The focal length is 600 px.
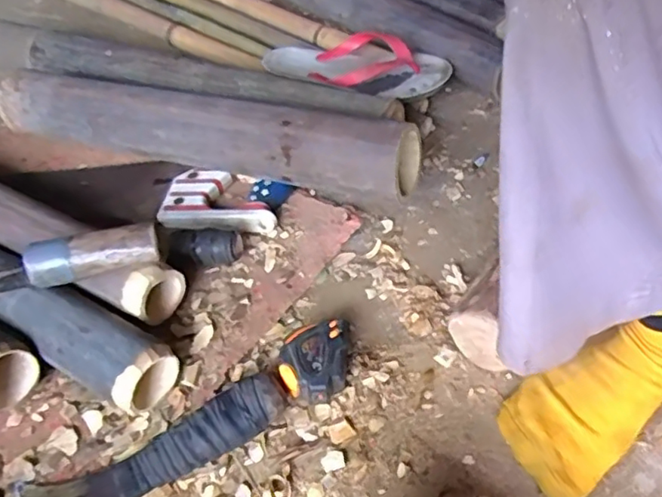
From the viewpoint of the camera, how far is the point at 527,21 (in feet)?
0.725

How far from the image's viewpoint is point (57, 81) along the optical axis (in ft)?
2.287

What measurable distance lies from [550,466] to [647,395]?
0.091 meters

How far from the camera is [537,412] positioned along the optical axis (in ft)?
1.547

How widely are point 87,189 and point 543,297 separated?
0.536 meters

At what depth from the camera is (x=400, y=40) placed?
749mm

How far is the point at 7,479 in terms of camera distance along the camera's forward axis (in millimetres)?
485

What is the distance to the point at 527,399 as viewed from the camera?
1.572 ft

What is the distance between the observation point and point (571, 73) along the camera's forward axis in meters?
0.228

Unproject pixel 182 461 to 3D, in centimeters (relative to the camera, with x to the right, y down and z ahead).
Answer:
(-11.2, 16.2, 46.8)

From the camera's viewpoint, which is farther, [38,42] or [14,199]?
[38,42]

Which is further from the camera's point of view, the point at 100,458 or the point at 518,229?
the point at 100,458

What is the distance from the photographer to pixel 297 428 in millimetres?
501

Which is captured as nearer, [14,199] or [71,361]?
[71,361]

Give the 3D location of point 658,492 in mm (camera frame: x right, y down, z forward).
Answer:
(252, 188, 444)

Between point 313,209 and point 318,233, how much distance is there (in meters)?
0.033

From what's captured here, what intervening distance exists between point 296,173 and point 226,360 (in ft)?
0.614

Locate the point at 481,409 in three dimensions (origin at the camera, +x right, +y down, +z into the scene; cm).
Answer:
(12.8, 13.6, 50.0)

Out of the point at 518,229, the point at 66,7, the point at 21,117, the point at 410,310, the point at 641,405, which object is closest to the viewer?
the point at 518,229

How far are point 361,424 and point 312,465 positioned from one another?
0.051 m

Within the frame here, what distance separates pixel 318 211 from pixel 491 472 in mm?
314

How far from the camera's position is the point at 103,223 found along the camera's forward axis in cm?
64.7

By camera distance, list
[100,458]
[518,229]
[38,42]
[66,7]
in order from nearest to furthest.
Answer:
[518,229] < [100,458] < [38,42] < [66,7]
